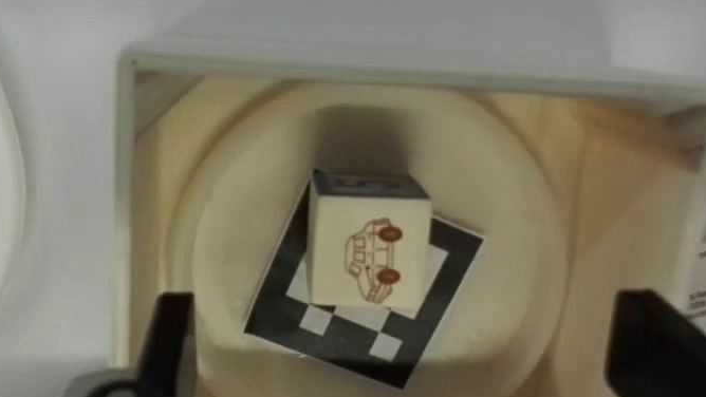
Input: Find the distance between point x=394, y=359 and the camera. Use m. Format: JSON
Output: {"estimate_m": 0.248}
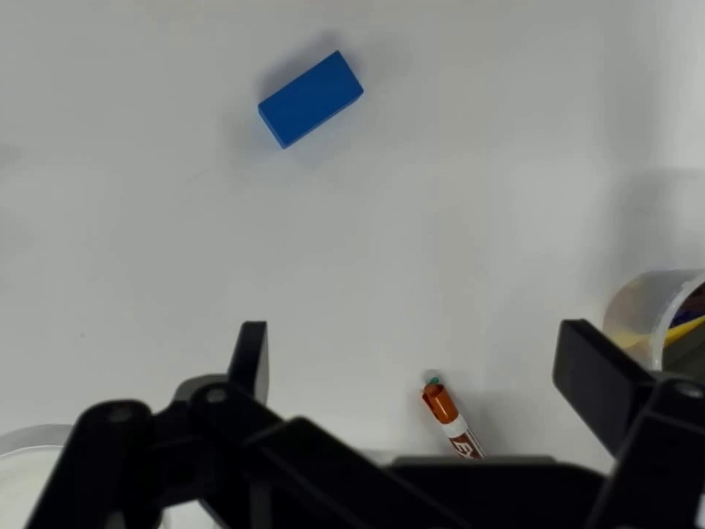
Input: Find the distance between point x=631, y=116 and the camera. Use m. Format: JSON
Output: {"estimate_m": 0.392}
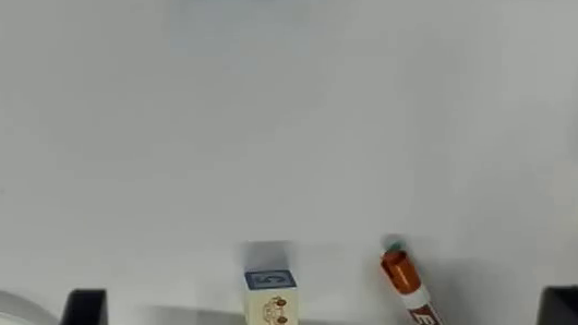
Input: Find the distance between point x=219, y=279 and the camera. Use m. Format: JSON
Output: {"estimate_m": 0.508}
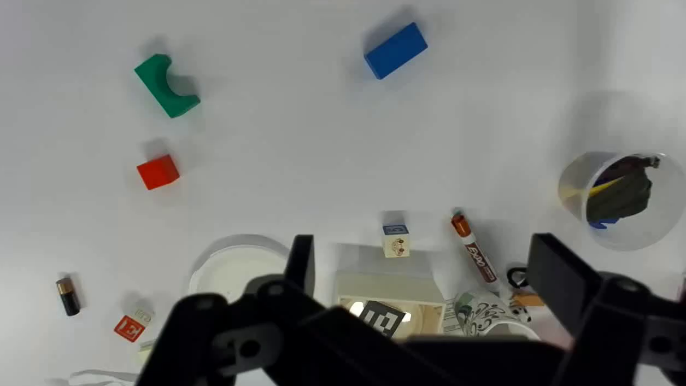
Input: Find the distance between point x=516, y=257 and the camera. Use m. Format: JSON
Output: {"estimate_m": 0.529}
